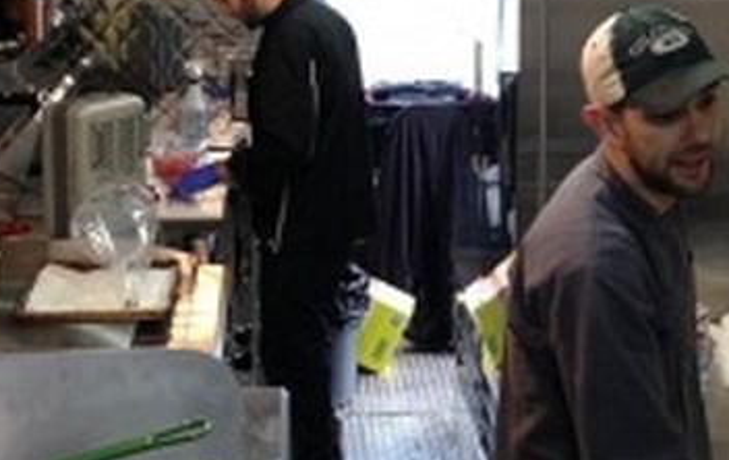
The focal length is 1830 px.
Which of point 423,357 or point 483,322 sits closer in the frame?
point 483,322

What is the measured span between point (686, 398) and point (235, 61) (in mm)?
5127

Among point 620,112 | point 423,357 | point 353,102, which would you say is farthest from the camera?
point 423,357

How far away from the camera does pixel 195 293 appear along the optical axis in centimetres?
380

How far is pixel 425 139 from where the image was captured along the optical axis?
673 centimetres

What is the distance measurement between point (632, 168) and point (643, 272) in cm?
15

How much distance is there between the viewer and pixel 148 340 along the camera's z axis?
11.3ft

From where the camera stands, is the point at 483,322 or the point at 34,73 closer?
the point at 483,322

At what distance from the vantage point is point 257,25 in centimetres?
520

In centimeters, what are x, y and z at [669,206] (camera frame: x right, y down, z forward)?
(40, -3, 236)

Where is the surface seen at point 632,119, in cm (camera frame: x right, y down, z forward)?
(34, -14, 232)

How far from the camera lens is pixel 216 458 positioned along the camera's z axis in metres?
2.13

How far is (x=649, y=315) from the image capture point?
225 cm

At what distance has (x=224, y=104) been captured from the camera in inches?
276

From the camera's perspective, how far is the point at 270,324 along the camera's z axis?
16.9 feet

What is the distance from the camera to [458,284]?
6628 mm

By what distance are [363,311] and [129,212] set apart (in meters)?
1.96

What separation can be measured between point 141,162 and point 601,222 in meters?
2.61

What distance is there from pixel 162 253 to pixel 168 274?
0.96 feet

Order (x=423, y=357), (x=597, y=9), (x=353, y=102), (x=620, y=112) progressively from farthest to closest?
(x=423, y=357) → (x=353, y=102) → (x=597, y=9) → (x=620, y=112)

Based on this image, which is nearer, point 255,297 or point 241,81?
point 255,297

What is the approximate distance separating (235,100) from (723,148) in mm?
3245

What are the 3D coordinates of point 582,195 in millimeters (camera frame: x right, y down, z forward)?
(276, -43, 2307)
